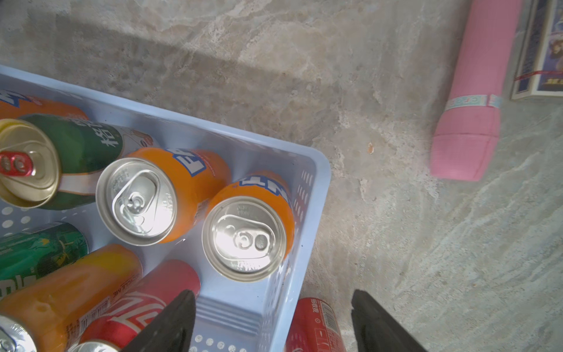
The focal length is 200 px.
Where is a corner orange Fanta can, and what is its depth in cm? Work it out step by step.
Pixel: (249, 225)
Endpoints: (202, 236), (294, 219)
Size in the image = sqrt((294 - 202)^2 + (236 - 219)^2) = 94 px
True size ≈ 6.1 cm
Distance = focal length * true size / size in the image = 200 * 6.1 / 94 = 13.0 cm
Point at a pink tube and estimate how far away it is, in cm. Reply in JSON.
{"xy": [466, 136], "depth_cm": 17.4}
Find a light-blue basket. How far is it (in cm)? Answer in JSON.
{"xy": [245, 313], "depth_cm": 26.3}
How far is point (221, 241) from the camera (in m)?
0.127
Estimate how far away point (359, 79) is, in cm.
21.1
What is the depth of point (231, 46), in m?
0.217
